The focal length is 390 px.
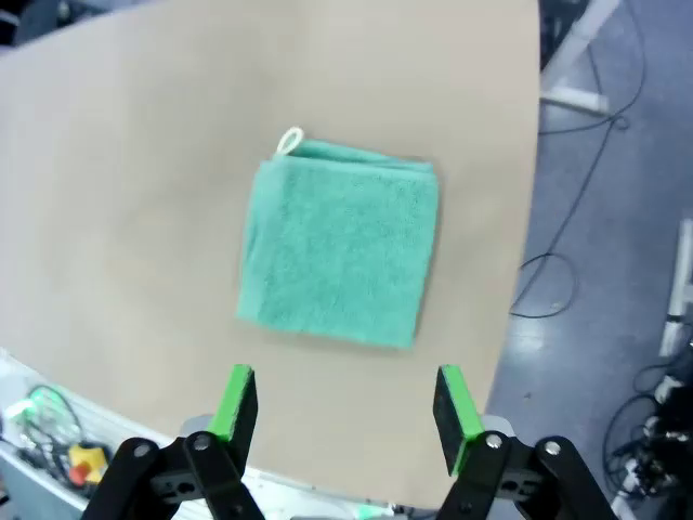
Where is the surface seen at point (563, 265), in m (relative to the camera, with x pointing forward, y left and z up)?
(1.156, -0.705, 0.008)

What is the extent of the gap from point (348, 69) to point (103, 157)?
1.120ft

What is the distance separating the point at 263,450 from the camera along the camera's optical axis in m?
0.44

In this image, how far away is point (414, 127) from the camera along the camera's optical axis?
1.204ft

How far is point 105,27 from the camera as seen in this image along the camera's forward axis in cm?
42.7

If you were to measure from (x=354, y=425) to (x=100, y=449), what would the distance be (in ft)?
2.03

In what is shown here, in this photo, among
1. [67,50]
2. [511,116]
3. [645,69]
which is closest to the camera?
[511,116]

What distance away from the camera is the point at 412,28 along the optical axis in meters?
0.35

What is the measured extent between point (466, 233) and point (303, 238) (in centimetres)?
15.7

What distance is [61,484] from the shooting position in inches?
27.37

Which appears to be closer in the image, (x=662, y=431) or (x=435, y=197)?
(x=435, y=197)

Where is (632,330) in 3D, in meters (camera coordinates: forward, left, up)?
(1.120, -1.006, -0.221)

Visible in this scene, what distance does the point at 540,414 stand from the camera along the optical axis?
122.0cm

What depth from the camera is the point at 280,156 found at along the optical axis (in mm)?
372

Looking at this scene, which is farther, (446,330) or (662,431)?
(662,431)

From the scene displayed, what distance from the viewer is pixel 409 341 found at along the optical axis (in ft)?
1.21

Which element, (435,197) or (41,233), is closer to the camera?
(435,197)

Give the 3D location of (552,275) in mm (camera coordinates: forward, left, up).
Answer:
(1168, -669, -24)

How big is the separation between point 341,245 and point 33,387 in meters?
0.90

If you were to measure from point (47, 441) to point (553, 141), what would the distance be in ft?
5.56

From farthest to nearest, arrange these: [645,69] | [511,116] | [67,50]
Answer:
[645,69] > [67,50] > [511,116]

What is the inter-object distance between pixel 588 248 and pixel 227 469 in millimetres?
1336

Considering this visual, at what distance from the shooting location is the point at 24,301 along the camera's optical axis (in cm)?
50.9
